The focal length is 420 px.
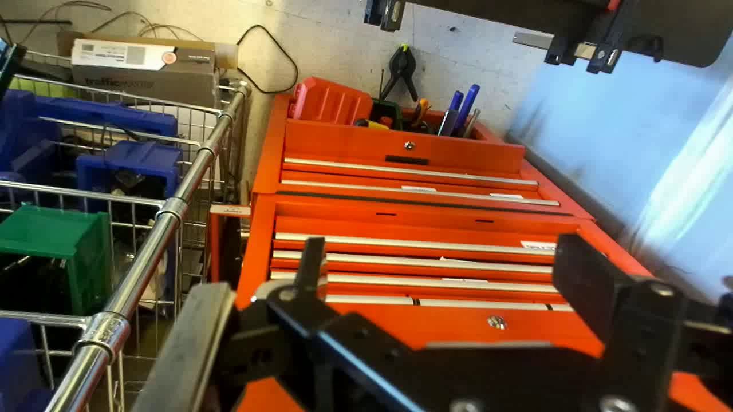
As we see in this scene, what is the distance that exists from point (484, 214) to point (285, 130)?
432 mm

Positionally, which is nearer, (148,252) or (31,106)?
(148,252)

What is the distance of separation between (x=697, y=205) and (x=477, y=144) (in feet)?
1.257

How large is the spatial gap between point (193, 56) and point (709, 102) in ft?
3.142

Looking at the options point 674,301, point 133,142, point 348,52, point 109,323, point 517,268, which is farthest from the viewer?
point 348,52

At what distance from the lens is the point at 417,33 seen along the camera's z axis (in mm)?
1090

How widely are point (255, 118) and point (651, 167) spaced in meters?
0.910

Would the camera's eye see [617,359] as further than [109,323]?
No

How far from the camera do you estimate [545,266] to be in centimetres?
63.4

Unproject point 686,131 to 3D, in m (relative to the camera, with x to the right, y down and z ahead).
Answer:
(0.518, -0.125, 0.686)

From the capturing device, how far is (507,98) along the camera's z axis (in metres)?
1.200

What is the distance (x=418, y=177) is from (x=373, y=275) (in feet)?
1.097

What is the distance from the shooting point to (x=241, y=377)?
113mm

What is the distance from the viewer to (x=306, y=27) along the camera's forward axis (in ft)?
3.426

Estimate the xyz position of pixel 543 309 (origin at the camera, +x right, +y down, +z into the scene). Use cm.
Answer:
(21.7, 12.6, 51.9)

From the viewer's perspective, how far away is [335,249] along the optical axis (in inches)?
23.55

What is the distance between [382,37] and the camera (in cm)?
107.8

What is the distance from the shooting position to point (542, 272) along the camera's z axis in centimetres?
60.4

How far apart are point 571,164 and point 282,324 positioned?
3.243ft

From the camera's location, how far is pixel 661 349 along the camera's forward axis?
8.6 cm

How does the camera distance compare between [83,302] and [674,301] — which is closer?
[674,301]

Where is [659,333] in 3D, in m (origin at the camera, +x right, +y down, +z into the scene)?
(0.062, 0.027, 0.090)

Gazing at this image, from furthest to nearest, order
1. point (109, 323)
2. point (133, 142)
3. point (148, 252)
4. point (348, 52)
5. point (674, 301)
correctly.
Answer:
point (348, 52) → point (133, 142) → point (148, 252) → point (109, 323) → point (674, 301)
